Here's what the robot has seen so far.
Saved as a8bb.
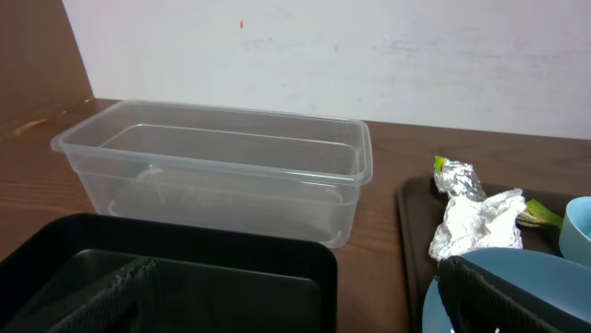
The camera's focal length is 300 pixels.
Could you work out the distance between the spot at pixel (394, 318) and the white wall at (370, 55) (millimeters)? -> 446 mm.
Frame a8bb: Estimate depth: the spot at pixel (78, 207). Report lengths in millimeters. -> 364 mm.
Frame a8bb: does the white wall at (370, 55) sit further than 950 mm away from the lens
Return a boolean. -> False
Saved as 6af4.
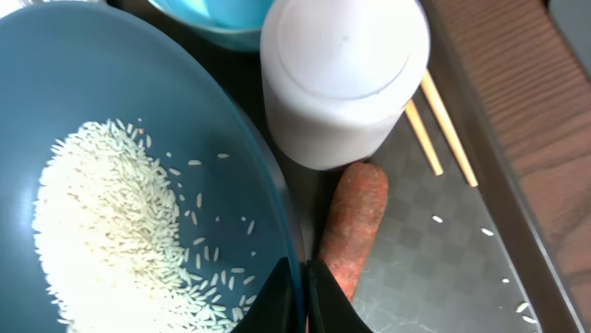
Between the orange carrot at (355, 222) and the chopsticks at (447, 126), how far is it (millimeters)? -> 79 mm.
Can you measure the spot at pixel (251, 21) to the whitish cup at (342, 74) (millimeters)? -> 112 mm.
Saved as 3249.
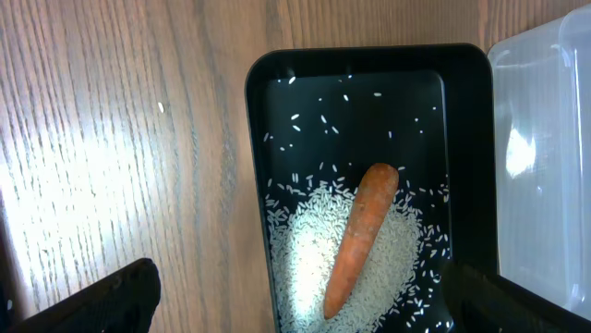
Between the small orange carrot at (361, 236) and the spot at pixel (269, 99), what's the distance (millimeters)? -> 124 mm.
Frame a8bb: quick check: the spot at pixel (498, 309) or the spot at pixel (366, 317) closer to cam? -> The spot at pixel (498, 309).
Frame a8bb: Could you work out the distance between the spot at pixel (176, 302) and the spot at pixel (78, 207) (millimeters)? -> 206 mm.
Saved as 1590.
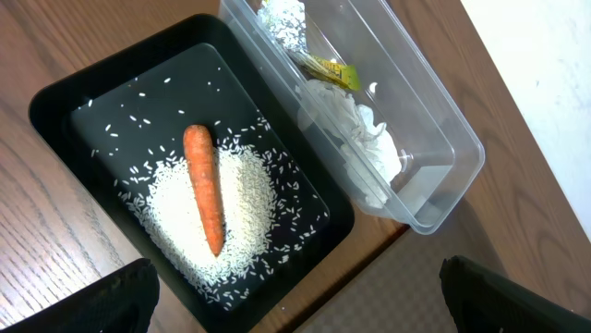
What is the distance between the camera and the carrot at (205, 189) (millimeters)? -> 291 mm.
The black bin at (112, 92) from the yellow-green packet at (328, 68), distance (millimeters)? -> 224 mm.
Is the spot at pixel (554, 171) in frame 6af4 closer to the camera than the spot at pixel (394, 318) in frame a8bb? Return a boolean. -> True
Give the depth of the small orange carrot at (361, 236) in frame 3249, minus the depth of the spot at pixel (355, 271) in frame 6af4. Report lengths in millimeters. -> 76 mm.
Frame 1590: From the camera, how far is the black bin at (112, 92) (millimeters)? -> 289 mm.
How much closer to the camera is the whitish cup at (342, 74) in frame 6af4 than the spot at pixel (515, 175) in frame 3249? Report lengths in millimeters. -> 167 mm.
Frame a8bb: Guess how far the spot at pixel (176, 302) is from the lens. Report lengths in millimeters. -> 259 mm.
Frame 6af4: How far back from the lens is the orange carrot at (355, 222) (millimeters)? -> 147 mm.
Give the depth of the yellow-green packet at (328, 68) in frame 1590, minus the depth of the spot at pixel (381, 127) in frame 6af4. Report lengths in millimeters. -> 227 mm.
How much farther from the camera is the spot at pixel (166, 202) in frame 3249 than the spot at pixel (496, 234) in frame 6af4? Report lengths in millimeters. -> 47 mm.
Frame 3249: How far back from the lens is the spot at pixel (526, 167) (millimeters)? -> 251 mm.
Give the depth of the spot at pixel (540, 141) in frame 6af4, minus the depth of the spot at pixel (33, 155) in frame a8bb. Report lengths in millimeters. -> -289 mm.
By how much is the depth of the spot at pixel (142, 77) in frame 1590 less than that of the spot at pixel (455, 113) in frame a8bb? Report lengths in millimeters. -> 282 mm.
